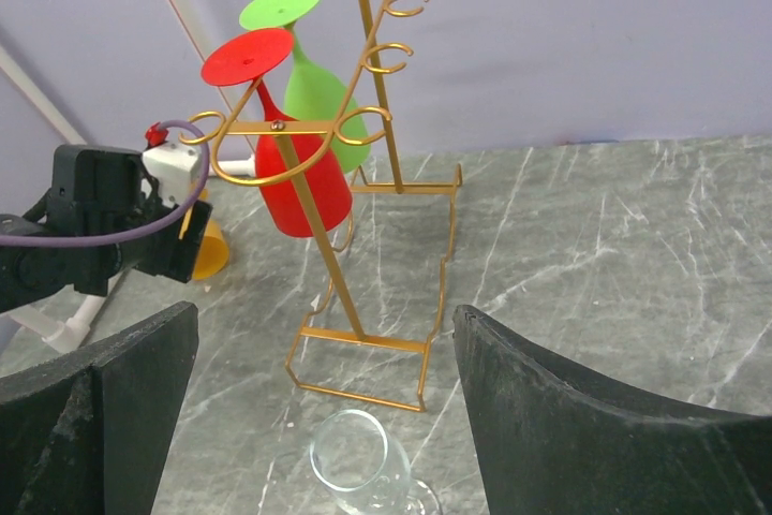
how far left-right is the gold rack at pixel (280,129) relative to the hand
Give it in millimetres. 34 millimetres left
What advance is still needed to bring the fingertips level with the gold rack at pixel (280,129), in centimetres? around 17.2 centimetres
